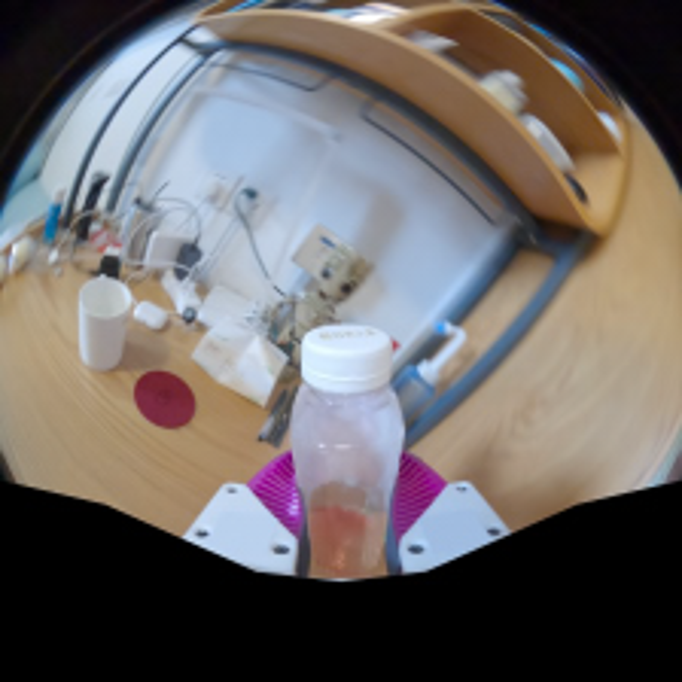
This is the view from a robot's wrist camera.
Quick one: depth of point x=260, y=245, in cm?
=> 49.1 cm
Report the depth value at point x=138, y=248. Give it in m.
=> 0.360 m
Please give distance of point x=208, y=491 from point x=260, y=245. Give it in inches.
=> 17.4 in
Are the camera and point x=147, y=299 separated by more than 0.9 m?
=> no
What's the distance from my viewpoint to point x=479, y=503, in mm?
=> 79 mm
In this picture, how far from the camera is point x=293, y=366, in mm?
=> 439 mm
